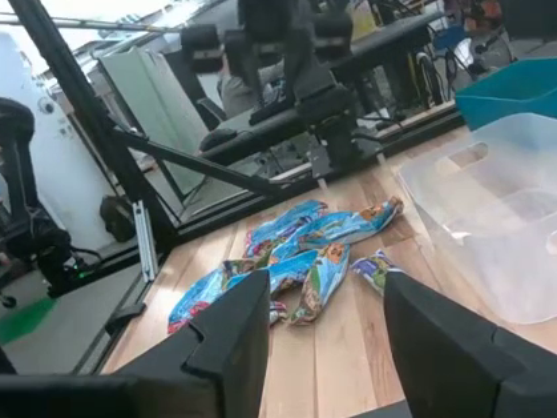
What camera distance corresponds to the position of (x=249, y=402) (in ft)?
0.261

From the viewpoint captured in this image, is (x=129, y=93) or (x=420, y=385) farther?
(x=129, y=93)

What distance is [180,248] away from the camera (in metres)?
0.793

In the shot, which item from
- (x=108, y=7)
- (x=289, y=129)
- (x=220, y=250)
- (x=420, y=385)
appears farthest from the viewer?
(x=108, y=7)

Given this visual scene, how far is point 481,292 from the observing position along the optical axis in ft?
1.065

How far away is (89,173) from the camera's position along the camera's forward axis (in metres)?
3.903

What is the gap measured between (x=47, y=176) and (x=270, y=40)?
3.725m

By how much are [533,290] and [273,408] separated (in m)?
0.210

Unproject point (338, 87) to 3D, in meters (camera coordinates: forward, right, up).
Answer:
(0.694, 0.097, 0.196)

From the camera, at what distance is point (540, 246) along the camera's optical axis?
26.0 centimetres

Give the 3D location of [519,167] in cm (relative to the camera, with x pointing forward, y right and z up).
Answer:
(43.6, 24.8, 4.3)

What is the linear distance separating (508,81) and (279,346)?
0.550 metres

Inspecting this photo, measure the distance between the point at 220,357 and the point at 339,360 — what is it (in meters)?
0.311

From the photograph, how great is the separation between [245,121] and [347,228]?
0.879 m

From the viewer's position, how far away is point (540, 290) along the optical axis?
278 mm

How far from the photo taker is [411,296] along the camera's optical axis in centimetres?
8.9

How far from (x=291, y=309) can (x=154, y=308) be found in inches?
9.88

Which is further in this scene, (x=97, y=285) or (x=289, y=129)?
(x=289, y=129)

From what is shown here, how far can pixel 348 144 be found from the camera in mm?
728

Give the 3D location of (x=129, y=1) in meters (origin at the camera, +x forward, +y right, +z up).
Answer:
(3.937, -1.355, 1.883)

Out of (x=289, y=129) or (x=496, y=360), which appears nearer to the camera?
(x=496, y=360)

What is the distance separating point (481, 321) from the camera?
7.5 centimetres

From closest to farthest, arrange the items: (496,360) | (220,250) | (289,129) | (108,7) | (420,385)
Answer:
(496,360)
(420,385)
(220,250)
(289,129)
(108,7)
